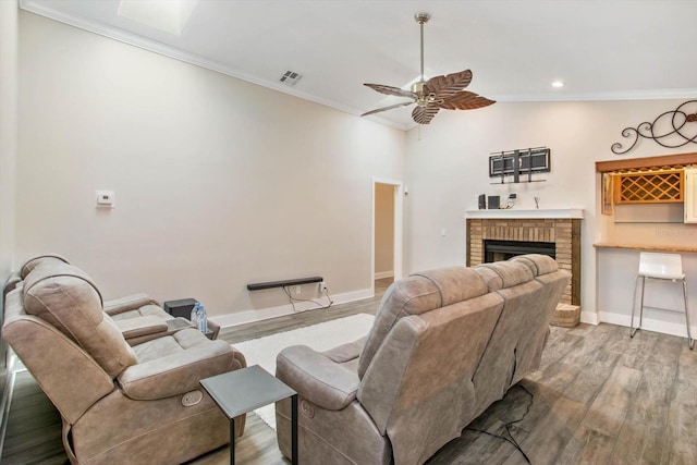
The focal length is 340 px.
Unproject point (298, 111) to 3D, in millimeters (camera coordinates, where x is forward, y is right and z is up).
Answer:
(5035, -725, 1768)

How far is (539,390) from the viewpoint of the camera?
269 cm

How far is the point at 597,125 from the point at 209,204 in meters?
5.10

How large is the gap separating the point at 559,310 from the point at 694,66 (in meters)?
2.92

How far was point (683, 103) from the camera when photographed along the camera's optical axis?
395 centimetres

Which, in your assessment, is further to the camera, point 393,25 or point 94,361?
point 393,25

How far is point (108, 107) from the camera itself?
3.46 metres

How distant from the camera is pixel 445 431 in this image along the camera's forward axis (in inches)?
68.1

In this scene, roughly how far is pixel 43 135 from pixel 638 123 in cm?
647

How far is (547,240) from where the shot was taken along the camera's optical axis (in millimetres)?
4855

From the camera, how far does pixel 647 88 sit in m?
4.07

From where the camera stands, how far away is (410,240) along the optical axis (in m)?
6.77

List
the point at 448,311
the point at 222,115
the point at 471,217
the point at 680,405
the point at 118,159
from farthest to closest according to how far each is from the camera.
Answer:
the point at 471,217 > the point at 222,115 > the point at 118,159 > the point at 680,405 > the point at 448,311

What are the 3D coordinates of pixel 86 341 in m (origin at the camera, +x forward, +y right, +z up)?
(1.58, -1.20, -0.50)

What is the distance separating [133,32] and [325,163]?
2.79 m

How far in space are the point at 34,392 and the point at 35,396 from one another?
0.30 ft

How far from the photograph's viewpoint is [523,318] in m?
2.03

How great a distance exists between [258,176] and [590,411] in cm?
415

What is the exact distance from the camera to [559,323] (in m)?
4.41

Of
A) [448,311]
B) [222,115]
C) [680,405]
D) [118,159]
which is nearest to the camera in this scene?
[448,311]

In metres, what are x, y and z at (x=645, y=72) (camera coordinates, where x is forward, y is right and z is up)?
(3.68, 3.17, 1.71)

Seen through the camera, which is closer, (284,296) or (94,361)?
(94,361)

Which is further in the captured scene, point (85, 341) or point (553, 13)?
point (553, 13)
